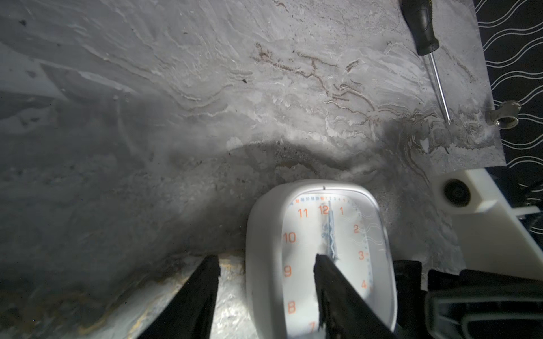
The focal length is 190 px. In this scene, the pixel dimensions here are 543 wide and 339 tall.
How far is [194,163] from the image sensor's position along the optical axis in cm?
11.6

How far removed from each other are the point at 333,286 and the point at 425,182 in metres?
0.234

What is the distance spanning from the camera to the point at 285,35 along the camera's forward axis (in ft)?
0.512

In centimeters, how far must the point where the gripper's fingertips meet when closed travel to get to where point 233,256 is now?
3.4

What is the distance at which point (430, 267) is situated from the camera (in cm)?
22.0

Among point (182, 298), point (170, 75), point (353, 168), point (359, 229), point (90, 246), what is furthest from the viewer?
point (353, 168)

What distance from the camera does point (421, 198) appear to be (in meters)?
0.225

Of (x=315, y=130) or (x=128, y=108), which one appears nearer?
(x=128, y=108)

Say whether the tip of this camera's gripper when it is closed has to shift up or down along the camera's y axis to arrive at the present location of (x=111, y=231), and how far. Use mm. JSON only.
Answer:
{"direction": "up", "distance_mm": 17}

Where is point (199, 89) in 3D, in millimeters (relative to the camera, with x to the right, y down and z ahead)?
(-43, -42, 121)

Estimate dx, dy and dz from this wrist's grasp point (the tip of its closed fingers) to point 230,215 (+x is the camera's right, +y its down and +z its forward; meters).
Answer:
(-0.024, -0.018, 0.027)

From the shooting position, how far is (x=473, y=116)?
32.5cm

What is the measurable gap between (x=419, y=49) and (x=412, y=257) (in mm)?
245

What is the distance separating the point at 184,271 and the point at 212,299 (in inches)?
1.12

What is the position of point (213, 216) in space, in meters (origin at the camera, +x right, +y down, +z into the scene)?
(-0.033, 0.032, 0.118)

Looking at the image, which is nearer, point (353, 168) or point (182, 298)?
point (182, 298)

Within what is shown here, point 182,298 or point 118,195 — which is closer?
point 182,298

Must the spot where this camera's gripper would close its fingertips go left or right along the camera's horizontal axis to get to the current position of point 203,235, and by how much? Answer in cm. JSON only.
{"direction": "left", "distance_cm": 3.8}

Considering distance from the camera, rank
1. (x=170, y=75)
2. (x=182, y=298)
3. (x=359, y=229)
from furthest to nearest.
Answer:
(x=359, y=229) > (x=170, y=75) > (x=182, y=298)

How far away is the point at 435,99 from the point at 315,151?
0.237 meters

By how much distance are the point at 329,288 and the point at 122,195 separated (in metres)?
0.107

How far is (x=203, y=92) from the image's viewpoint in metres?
0.122

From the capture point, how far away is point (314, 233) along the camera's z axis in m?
0.135

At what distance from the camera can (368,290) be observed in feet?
0.431

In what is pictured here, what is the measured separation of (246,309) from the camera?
0.397ft

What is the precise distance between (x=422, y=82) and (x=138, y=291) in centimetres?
35.5

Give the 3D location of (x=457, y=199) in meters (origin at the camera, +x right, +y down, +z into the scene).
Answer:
(0.159, 0.030, 0.158)
